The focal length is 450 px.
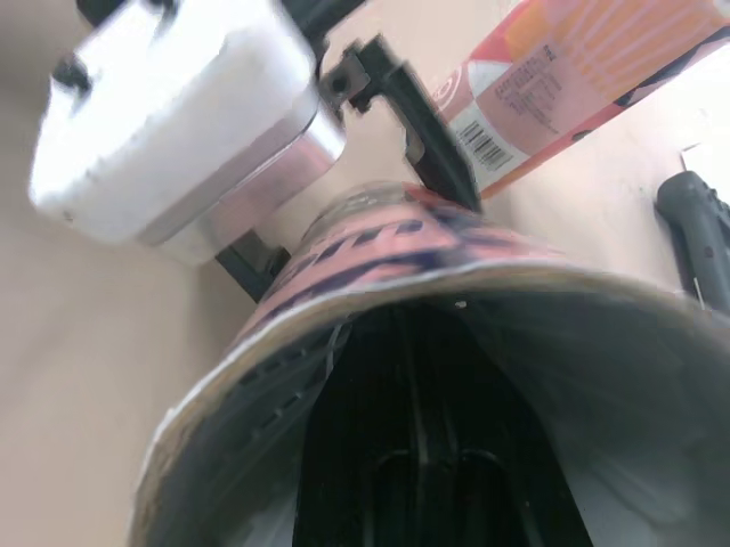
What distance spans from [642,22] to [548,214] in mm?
161

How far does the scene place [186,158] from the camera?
0.203 ft

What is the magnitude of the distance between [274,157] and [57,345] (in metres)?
0.109

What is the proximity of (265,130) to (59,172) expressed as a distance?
0.028 m

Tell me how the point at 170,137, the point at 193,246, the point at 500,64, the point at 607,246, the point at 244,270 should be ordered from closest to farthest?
the point at 170,137
the point at 193,246
the point at 244,270
the point at 500,64
the point at 607,246

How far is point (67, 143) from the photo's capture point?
0.063 meters

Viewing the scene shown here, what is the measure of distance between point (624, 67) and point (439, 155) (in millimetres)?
96

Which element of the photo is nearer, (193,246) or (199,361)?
(193,246)

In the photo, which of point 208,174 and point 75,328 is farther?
point 75,328

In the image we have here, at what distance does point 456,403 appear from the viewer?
0.062 meters

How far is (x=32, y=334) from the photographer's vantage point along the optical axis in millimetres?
131

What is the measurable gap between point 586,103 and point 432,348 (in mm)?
162

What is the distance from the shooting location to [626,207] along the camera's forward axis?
0.385 meters

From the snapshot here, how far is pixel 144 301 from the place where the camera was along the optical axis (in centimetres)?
15.1

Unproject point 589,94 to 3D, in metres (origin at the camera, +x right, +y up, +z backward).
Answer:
(0.091, 0.074, -0.180)

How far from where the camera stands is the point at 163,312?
153mm

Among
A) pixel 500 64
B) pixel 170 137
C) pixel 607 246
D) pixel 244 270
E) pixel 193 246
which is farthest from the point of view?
pixel 607 246

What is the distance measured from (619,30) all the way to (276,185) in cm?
15.6

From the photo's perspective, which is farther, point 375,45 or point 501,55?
point 501,55

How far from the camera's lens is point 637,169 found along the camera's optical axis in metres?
0.427

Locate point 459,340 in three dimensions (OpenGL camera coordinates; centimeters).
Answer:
(1.5, -1.1, -7.2)

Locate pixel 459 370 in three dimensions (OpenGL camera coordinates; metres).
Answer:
(0.014, -0.014, -0.066)

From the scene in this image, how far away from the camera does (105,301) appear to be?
14.5 centimetres
